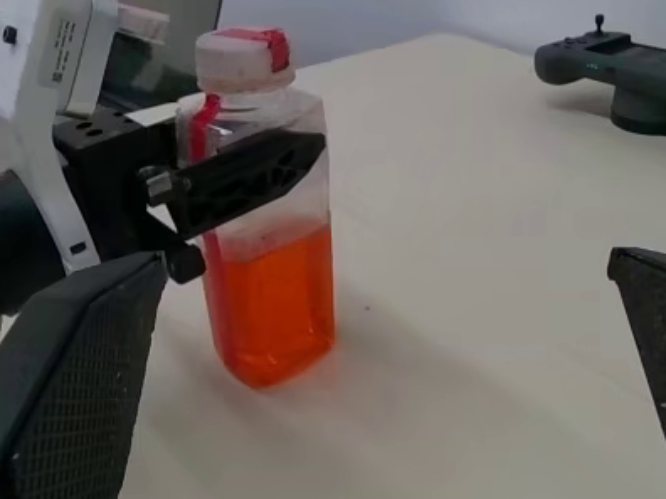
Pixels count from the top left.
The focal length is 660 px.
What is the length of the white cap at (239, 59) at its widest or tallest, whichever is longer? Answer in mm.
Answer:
39 millimetres.
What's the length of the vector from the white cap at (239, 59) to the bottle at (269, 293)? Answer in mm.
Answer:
105 millimetres.
